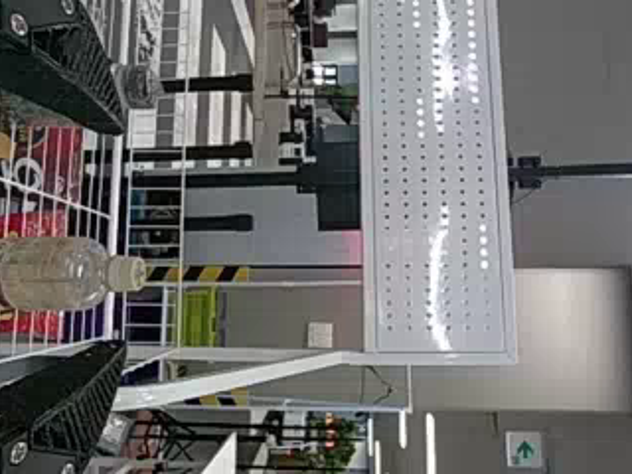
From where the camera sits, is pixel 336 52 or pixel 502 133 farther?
pixel 336 52

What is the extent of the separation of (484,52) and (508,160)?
1.007 meters

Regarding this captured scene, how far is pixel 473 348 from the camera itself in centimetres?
54.8

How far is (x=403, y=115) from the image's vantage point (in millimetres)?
585

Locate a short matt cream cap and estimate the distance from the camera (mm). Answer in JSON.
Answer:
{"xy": [127, 273], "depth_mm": 351}

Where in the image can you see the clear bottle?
(54, 273)

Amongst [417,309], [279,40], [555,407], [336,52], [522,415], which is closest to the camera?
[417,309]

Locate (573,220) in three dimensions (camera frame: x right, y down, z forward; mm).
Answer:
(1524, -100, 2613)

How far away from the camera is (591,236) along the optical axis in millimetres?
2457

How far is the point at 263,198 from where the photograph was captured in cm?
231.5

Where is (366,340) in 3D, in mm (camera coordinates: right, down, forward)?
(63, 131, 548)

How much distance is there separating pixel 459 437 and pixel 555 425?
25.25 inches

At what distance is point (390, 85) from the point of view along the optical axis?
0.590 meters

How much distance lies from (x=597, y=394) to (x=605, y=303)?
428mm

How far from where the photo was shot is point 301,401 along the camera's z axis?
6.641ft

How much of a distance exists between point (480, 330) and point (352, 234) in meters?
1.707

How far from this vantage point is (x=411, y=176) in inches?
22.60

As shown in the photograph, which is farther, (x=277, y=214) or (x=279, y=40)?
(x=279, y=40)

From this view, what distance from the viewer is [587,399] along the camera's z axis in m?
2.063
